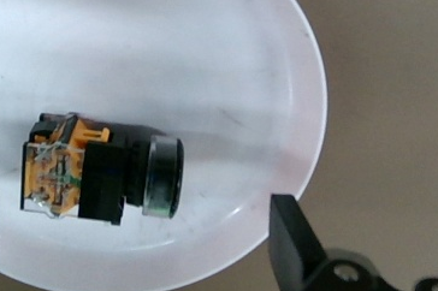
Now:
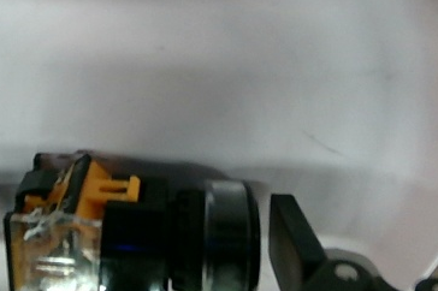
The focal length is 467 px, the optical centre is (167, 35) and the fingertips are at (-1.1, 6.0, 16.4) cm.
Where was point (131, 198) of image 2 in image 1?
[103, 139]
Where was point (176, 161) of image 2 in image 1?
[133, 123]
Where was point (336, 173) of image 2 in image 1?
[238, 136]
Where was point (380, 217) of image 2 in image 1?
[265, 165]
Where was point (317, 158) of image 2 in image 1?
[225, 124]
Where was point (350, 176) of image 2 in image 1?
[247, 138]
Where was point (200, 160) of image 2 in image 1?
[149, 123]
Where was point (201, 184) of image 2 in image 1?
[149, 138]
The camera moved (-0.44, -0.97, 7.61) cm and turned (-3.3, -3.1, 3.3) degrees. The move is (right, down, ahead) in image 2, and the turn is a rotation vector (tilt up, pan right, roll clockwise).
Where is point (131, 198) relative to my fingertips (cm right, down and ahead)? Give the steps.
Match in image 1: (103, 139)
Lens distortion: small
Corrected for the turn = (103, 139) rotated by (3.3, 3.1, -3.3) degrees = (134, 113)
Shift in y = 113 - 198 = -85 px
Pixels from centre = 113 - 35 = 78 px
Depth = (focal length · move down - pixels from centre · move ahead) / shift = (467 · (-0.97) - 78 · 7.61) / (-85) = (-452.99 - 593.58) / (-85) = -1046.57 / (-85) = 12.3 cm
Right of the camera = (x - centre x) · depth / focal length = (131 - 167) · 12.3 / 467 = -0.9 cm
Down from the camera = (y - centre y) · depth / focal length = (198 - 35) · 12.3 / 467 = 4.3 cm
Offset = (right, down, depth) - fingertips = (-0.9, 4.3, 12.3) - (-1.1, 6.0, 16.4) = (0.2, -1.7, -4.1) cm
Would the fingertips close on that exact spot? no
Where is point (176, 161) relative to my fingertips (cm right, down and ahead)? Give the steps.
Match in image 1: (133, 123)
Lens distortion: small
Corrected for the turn = (133, 123) rotated by (3.3, 3.1, -3.3) degrees = (163, 96)
Shift in y = 96 - 161 = -65 px
Pixels from centre = 96 - 35 = 61 px
Depth = (focal length · move down - pixels from centre · move ahead) / shift = (467 · (-0.97) - 61 · 7.61) / (-65) = (-452.99 - 464.21) / (-65) = -917.2 / (-65) = 14.1 cm
Right of the camera = (x - centre x) · depth / focal length = (176 - 167) · 14.1 / 467 = 0.3 cm
Down from the camera = (y - centre y) · depth / focal length = (161 - 35) · 14.1 / 467 = 3.8 cm
Offset = (right, down, depth) - fingertips = (0.3, 3.8, 14.1) - (-1.1, 6.0, 16.4) = (1.4, -2.2, -2.3) cm
Would the fingertips close on that exact spot? no
